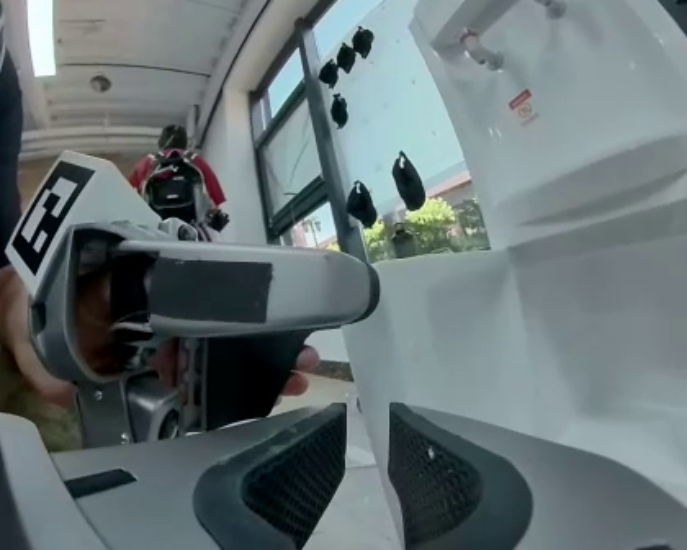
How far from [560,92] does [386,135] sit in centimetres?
108.3

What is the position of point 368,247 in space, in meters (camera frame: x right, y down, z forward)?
(0.136, -0.147, 1.328)

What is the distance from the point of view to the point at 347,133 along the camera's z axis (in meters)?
1.342

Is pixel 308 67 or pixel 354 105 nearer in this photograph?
pixel 354 105

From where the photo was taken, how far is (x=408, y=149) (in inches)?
42.08

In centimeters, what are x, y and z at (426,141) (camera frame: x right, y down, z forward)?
(35.7, -59.8, 99.2)

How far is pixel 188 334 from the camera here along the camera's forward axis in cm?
7.2

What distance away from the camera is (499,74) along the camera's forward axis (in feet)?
0.796

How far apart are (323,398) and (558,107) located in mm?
994

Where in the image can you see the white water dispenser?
(553, 67)

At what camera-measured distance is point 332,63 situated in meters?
1.331

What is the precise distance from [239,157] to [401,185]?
1.679 m

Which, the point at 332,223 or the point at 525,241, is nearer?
the point at 525,241

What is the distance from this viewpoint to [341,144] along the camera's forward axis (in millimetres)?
1390

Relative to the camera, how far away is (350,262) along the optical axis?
0.250 ft

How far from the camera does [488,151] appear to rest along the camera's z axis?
0.281 meters

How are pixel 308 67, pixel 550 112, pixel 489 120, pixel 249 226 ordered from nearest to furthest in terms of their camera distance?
pixel 550 112, pixel 489 120, pixel 308 67, pixel 249 226

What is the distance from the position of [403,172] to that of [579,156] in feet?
3.129
